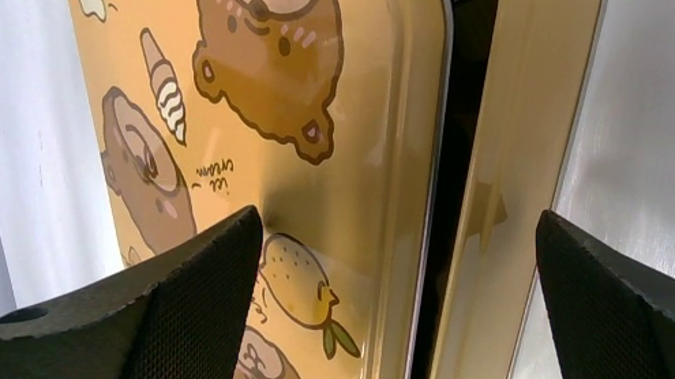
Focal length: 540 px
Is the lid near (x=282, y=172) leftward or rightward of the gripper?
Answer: Left.
